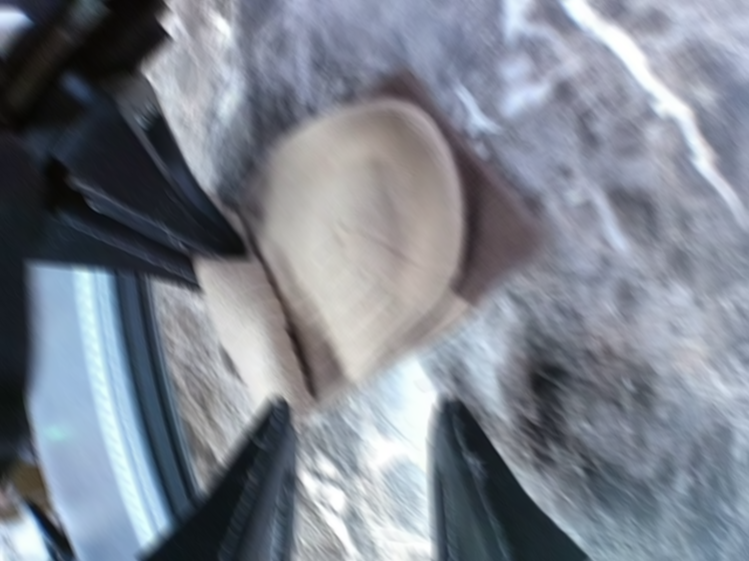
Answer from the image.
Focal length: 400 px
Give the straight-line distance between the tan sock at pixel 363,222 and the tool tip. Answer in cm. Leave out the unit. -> 5.6
